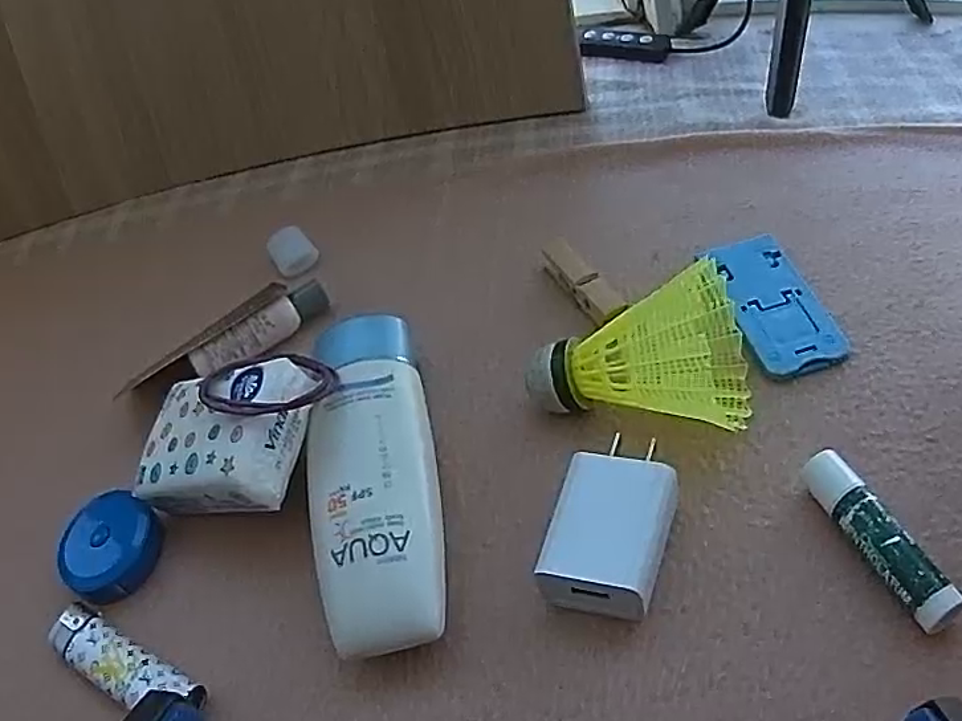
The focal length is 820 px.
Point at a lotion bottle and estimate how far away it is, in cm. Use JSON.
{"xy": [371, 438], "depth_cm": 28.1}
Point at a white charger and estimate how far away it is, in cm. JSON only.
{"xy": [607, 534], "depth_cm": 24.6}
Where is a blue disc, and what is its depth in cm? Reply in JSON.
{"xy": [114, 540], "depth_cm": 29.3}
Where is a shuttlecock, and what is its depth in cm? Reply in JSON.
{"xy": [665, 354], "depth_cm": 26.1}
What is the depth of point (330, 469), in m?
0.28
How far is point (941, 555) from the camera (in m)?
0.24
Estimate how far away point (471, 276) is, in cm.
36.7
